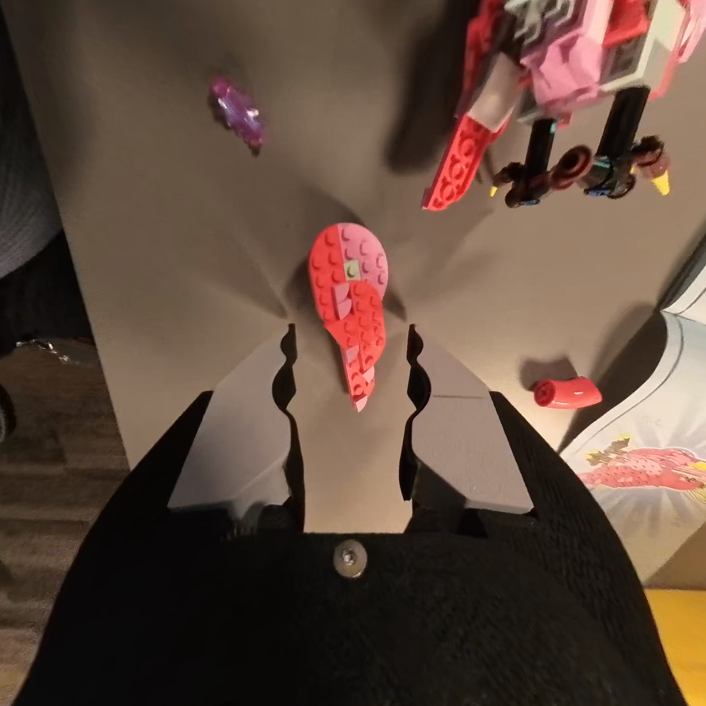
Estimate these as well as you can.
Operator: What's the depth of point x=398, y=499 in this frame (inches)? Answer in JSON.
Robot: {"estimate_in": 8.0}
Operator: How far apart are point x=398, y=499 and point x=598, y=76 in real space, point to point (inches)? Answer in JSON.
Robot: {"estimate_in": 8.5}
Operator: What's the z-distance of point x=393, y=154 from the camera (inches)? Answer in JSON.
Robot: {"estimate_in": 5.2}
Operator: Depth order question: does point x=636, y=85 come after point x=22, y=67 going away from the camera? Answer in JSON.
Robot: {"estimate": false}
